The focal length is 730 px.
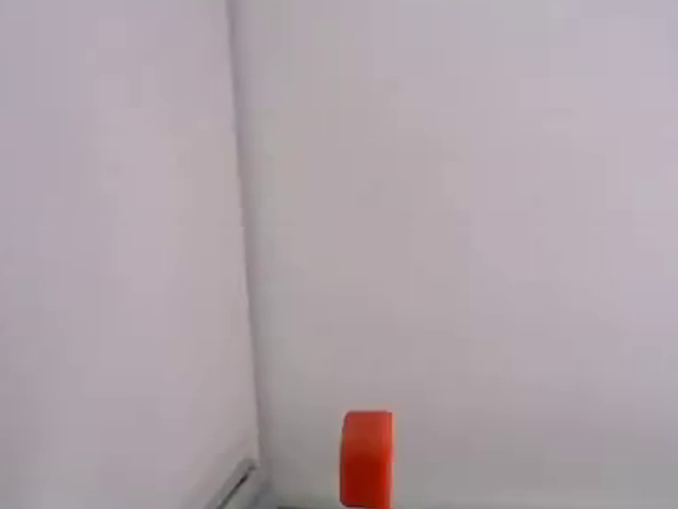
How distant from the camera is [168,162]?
2.483ft

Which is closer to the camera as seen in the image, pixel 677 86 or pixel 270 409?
pixel 677 86

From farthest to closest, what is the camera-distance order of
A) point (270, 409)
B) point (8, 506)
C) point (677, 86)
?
1. point (270, 409)
2. point (677, 86)
3. point (8, 506)

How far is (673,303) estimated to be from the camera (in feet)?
2.707

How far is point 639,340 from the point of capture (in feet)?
2.762

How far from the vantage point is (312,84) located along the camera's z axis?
895 millimetres

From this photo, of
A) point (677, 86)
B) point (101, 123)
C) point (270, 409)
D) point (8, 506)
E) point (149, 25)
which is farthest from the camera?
point (270, 409)

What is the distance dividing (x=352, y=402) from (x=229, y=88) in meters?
0.427

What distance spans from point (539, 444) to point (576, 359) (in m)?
0.123

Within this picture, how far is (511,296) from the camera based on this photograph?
2.863ft

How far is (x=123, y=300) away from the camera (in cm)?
67.4

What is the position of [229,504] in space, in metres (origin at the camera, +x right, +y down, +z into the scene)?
(-0.129, 0.294, 0.847)

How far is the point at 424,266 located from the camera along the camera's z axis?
894 mm

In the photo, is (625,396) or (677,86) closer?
(677,86)

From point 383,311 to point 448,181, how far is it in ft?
0.599

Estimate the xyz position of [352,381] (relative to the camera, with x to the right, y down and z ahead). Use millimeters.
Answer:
(18, 167, 944)

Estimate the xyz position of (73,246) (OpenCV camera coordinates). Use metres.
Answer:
(-0.216, -0.006, 0.603)

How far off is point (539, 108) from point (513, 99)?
0.104 feet

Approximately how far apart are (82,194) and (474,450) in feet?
1.896

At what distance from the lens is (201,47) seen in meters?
0.833

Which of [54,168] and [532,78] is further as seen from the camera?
[532,78]

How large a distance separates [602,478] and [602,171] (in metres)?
0.383

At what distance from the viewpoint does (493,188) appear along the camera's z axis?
0.857 m
